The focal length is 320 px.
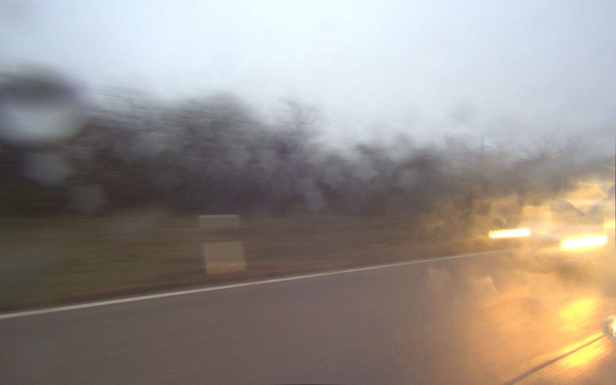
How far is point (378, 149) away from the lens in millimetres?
14149

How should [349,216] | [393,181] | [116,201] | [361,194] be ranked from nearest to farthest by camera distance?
1. [116,201]
2. [349,216]
3. [361,194]
4. [393,181]

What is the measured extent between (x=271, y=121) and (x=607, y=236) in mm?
11002

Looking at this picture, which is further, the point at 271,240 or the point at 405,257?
the point at 271,240

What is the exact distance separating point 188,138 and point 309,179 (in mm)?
4431

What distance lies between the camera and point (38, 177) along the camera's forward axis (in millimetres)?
7764

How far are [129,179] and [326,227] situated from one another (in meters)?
5.93

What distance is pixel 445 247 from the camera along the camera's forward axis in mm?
8762

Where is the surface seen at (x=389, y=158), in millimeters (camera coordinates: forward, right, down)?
(15233, 3831, -1696)

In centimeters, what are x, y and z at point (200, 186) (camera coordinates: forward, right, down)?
(941, -327, -23)

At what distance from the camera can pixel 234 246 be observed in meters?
7.96

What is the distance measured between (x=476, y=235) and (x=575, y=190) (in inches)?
637

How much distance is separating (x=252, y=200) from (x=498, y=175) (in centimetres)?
1433

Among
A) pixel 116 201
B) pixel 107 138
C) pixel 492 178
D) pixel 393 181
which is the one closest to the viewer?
pixel 116 201

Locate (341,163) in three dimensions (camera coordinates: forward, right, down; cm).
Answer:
(1265, 126, -121)

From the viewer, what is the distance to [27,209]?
725 centimetres

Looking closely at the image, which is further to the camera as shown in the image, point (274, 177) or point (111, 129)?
point (274, 177)

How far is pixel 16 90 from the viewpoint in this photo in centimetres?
829

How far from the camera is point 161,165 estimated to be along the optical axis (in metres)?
9.28

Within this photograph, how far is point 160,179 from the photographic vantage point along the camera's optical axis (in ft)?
30.0

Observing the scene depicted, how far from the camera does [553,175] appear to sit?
804 inches

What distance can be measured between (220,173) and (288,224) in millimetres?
2615
